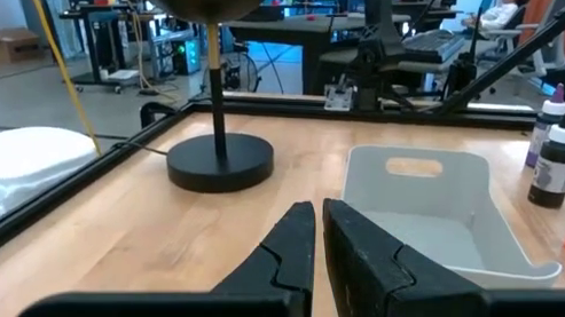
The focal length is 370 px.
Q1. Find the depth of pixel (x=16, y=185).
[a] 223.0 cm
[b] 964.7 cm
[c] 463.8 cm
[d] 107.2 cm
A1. [d]

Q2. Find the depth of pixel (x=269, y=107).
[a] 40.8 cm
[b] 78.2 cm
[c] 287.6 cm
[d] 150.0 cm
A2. [b]

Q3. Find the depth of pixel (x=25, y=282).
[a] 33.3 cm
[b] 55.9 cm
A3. [a]

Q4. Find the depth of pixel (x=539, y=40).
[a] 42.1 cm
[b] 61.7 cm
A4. [b]

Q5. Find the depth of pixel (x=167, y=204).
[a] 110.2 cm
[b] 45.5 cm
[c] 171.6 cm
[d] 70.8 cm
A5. [b]

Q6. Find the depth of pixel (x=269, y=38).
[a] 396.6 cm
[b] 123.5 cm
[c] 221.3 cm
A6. [b]

